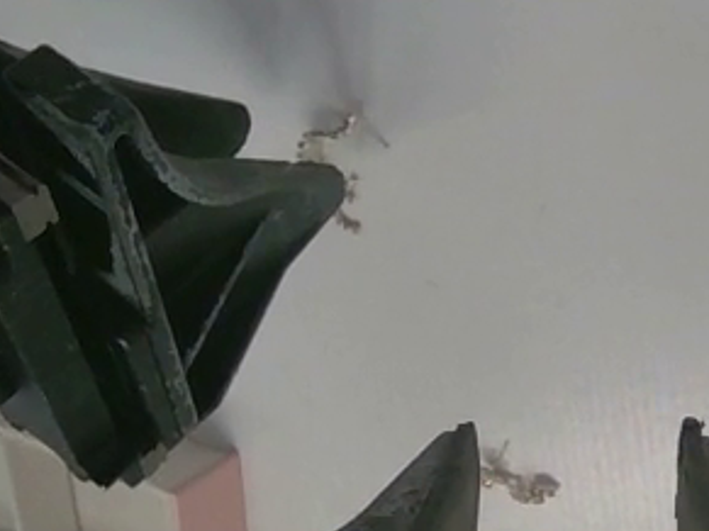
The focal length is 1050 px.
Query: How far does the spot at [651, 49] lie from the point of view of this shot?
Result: 24.3 centimeters.
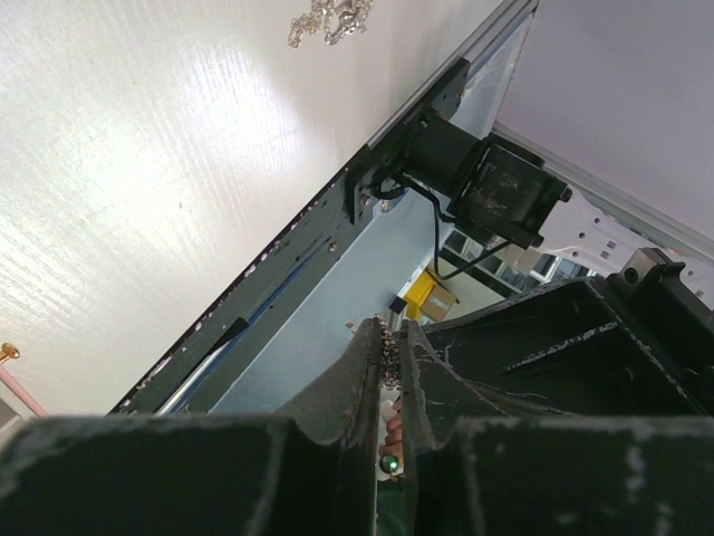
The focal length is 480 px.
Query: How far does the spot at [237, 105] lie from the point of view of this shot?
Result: 24.5 centimeters.
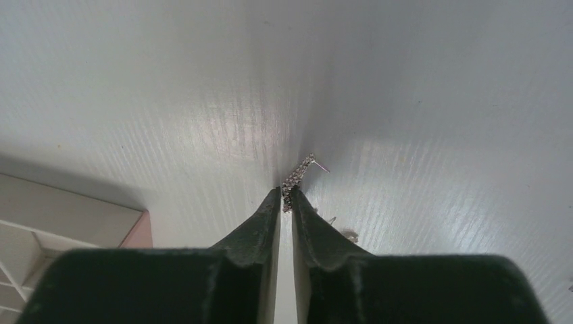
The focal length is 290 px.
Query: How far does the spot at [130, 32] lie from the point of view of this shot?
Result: 11.2 centimeters.
